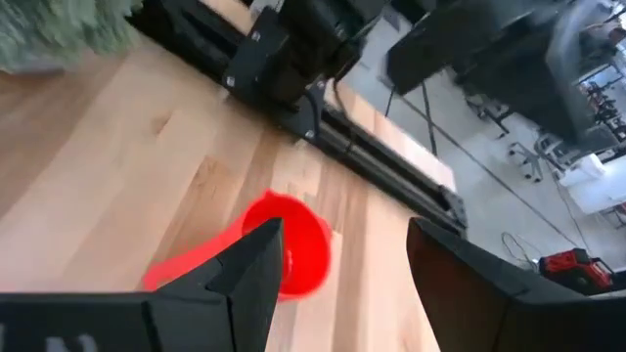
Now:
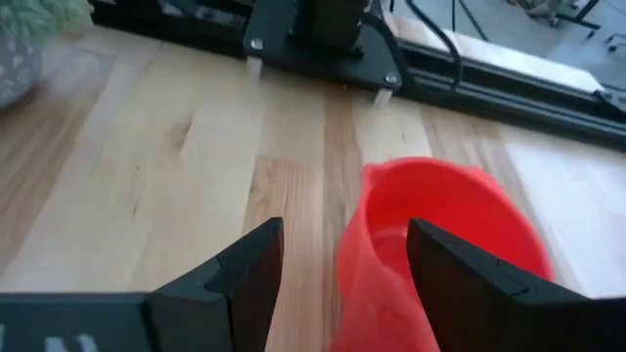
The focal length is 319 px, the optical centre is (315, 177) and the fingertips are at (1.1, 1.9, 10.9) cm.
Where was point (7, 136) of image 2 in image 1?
[41, 92]
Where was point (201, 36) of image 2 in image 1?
[194, 58]
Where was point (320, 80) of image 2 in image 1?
[264, 117]
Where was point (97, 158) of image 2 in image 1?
[102, 124]
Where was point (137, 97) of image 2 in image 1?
[136, 89]
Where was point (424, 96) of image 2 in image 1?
[328, 150]
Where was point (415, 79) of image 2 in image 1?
[325, 139]
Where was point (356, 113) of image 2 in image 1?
[280, 148]
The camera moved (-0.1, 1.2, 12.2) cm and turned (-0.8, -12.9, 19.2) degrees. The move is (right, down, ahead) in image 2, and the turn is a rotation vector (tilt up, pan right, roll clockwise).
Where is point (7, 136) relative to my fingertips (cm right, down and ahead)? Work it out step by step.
Same point in image 1: (41, 92)
Lens distortion: small
Corrected for the turn = (41, 92) rotated by (0.8, 12.9, -19.2) degrees = (135, 171)
Shift in x = 135 - 7 = 128 px
Pixels from centre = 135 - 315 = -180 px
Depth = (focal length * move right - pixels from centre * move ahead) / shift = (319 * (-0.1) - (-180) * 12.2) / 128 = (-31.9 - (-2196)) / 128 = 2164.1 / 128 = 16.9 cm
Right of the camera ≈ -16.5 cm
Down from the camera ≈ -2.2 cm
Offset = (right, down, depth) - fingertips = (-16.5, -2.2, 16.9) - (1.1, 1.9, 10.9) = (-17.6, -4.1, 6.0) cm
Between the fingers? no
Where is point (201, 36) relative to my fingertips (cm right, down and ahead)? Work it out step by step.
Same point in image 1: (194, 58)
Lens distortion: small
Corrected for the turn = (194, 58) rotated by (0.8, 12.9, -19.2) degrees = (239, 93)
Shift in y = 93 - 36 = 57 px
Pixels from centre = 93 - 177 = -84 px
Depth = (focal length * move down - pixels from centre * move ahead) / shift = (319 * 1.2 - (-84) * 12.2) / 57 = (382.8 - (-1024.8)) / 57 = 1407.6 / 57 = 24.7 cm
Right of the camera ≈ -8.9 cm
Down from the camera ≈ -11.0 cm
Offset = (right, down, depth) - fingertips = (-8.9, -11.0, 24.7) - (1.1, 1.9, 10.9) = (-10.0, -12.9, 13.8) cm
Between the fingers? no
